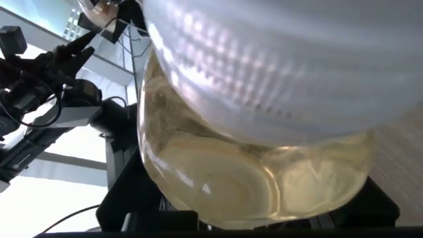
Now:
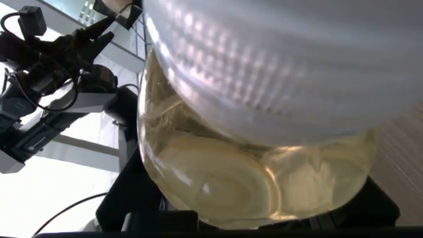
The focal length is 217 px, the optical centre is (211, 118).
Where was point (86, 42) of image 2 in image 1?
[68, 58]
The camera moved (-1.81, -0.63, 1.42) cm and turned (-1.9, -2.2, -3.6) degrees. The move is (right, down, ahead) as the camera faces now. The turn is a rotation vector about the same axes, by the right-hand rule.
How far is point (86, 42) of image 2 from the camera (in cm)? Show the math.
Match in image 1: (68, 58)
Lens distortion: small
With the camera's turn undone = (68, 58) rotated by (1.9, 2.2, 3.6) degrees = (82, 43)
Parallax in x = 82 - 86 = -4 px, too small to triangulate
Depth by eye ≈ 47.0 cm
